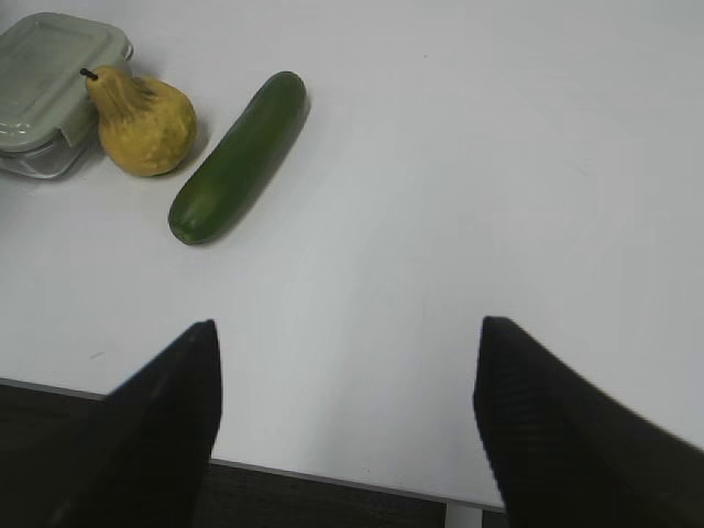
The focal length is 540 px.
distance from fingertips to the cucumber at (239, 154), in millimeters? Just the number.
303
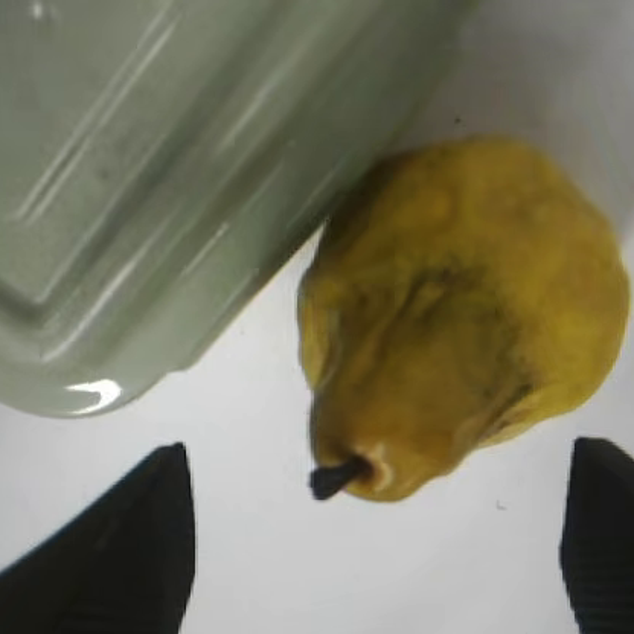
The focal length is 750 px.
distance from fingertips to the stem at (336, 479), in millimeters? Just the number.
8
